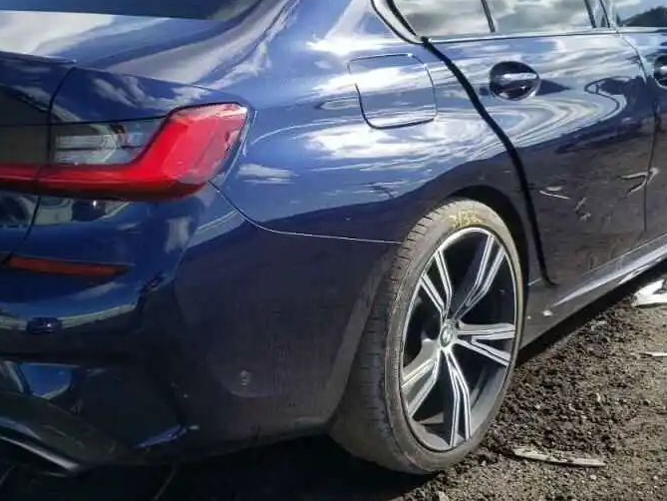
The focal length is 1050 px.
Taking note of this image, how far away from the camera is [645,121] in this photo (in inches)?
147

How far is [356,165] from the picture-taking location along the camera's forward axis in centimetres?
251

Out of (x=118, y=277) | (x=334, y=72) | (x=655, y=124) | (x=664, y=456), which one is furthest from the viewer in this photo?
(x=655, y=124)

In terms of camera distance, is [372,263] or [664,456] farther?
[664,456]

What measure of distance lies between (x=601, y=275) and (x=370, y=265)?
142 centimetres

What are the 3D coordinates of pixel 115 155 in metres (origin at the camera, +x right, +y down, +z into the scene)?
(-0.45, -0.20, 2.14)

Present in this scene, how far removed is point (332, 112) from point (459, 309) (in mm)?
788

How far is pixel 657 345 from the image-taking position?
157 inches

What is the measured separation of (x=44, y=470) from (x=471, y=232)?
51.1 inches

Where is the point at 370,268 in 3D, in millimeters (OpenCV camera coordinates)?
(88, 45, 2562)

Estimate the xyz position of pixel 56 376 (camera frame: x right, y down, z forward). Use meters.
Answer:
(-0.58, 0.26, 2.17)

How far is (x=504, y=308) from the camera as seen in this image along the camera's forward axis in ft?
10.3

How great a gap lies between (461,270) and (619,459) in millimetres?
750

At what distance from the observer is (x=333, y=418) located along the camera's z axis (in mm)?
2652

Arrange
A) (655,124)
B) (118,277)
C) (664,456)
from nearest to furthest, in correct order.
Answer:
(118,277) → (664,456) → (655,124)

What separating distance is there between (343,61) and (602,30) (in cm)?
147

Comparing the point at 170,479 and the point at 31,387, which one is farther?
the point at 170,479

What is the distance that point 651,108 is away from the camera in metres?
3.79

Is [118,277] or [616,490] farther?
[616,490]

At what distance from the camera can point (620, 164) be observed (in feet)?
11.9

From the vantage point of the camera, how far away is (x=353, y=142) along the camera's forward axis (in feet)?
8.28

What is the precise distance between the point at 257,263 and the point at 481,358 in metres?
1.08

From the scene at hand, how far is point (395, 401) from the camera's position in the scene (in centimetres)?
271
